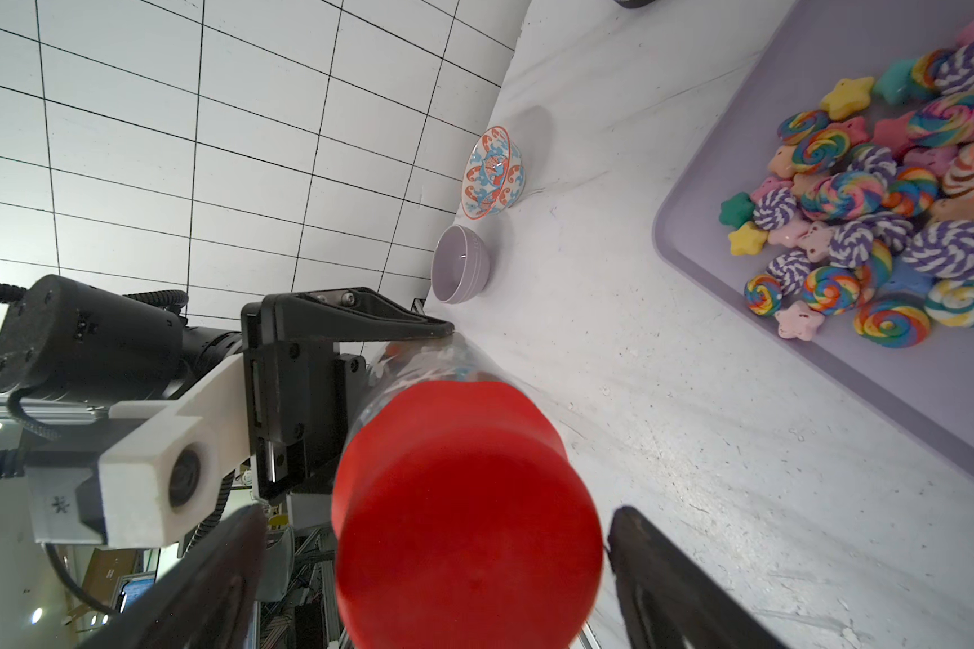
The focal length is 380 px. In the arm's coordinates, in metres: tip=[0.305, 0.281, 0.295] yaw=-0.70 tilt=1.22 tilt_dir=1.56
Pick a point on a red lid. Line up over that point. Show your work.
Red lid: pixel (467, 526)
Going straight down, the gripper lands at: (437, 526)
Error right in the picture ≈ 0.018 m
Error up in the picture ≈ 0.002 m
Picture right, in the arm's axes = (cos(yaw), sin(yaw)) = (cos(-0.70), sin(-0.70)) = (0.765, -0.644)
Picture up, in the arm's axes = (-sin(yaw), cos(yaw)) = (0.644, 0.765)
Move = error right · picture right + error up · picture up = 0.018 · (0.765, -0.644) + 0.002 · (0.644, 0.765) = (0.015, -0.010) m
New position = tip + move = (0.305, 0.281) + (0.015, -0.010) = (0.320, 0.271) m
Length of the move = √(0.015² + (-0.010)²) = 0.018 m
Lined up before moving (within 0.02 m)? 0.018 < 0.02, so yes
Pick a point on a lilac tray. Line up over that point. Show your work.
Lilac tray: pixel (862, 21)
Going straight down, the gripper lands at: (437, 526)
Error right in the picture ≈ 0.081 m
Error up in the picture ≈ 0.261 m
Picture right, in the arm's axes = (cos(yaw), sin(yaw)) = (cos(-0.70), sin(-0.70)) = (0.765, -0.644)
Picture up, in the arm's axes = (-sin(yaw), cos(yaw)) = (0.644, 0.765)
Move = error right · picture right + error up · picture up = 0.081 · (0.765, -0.644) + 0.261 · (0.644, 0.765) = (0.230, 0.148) m
New position = tip + move = (0.305, 0.281) + (0.230, 0.148) = (0.535, 0.429) m
Length of the move = √(0.230² + 0.148²) = 0.274 m
Lined up before moving (within 0.02 m)? 0.274 ≥ 0.02, so no
